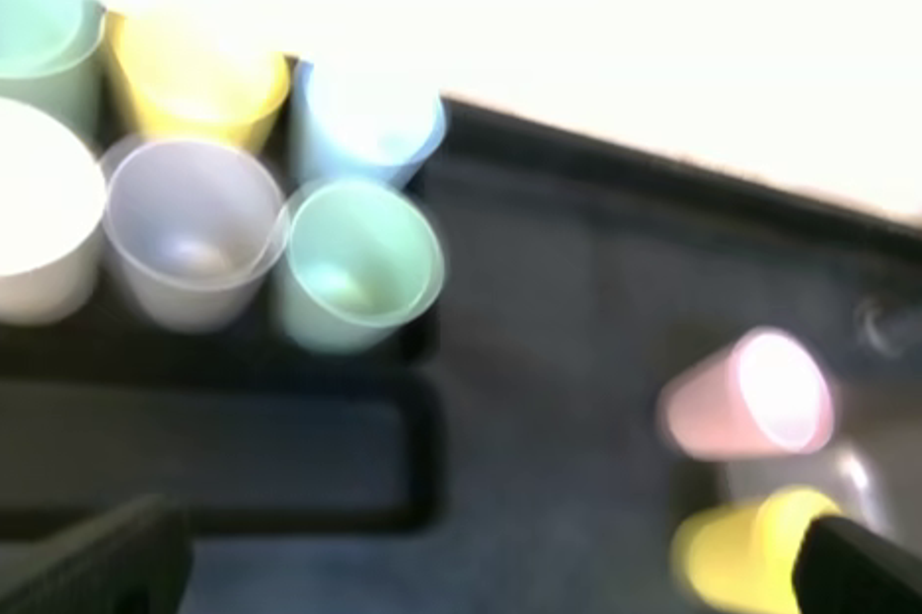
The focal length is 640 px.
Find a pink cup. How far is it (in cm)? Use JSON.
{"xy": [745, 405], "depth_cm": 38.2}
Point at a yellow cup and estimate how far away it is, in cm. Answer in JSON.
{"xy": [202, 83], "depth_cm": 30.6}
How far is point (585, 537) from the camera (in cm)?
40.3
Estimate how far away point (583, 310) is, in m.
0.47
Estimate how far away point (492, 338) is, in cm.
42.5
